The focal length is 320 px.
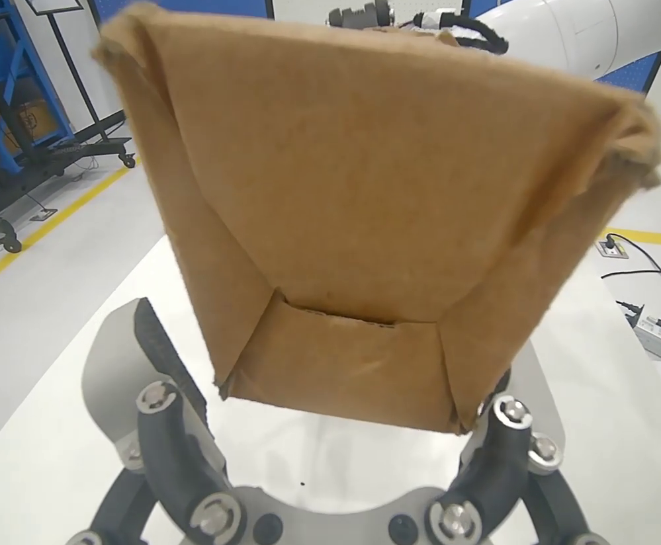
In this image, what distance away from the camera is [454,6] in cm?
221.2

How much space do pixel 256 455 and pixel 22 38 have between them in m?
3.20

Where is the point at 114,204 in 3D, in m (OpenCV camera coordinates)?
(-1.247, -0.397, 1.872)

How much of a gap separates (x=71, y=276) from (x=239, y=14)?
7.593 feet

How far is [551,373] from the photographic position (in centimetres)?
28.1

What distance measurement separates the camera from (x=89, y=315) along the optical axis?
3.930 feet

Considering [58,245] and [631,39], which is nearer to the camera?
[631,39]

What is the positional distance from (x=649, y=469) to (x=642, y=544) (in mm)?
62

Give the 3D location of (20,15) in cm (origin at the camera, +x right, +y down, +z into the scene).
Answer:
(-205.3, -172.0, 204.0)

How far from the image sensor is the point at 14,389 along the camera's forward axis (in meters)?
0.96

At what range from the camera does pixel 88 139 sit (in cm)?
261.9

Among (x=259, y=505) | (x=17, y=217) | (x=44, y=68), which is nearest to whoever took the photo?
(x=259, y=505)

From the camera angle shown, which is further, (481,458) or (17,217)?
(17,217)

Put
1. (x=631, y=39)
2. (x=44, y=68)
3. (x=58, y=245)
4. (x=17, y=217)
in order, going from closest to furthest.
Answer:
(x=631, y=39) → (x=58, y=245) → (x=17, y=217) → (x=44, y=68)

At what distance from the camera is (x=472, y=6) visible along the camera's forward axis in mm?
2193

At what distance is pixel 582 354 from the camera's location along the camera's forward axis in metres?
0.30

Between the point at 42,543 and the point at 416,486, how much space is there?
0.872 ft

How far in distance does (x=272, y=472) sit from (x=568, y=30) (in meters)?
0.39

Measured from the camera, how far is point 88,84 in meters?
2.68

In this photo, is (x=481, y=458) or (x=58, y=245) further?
(x=58, y=245)

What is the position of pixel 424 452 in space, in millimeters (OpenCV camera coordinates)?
(73, 140, 229)

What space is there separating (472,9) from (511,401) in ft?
9.68

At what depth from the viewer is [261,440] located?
240 millimetres
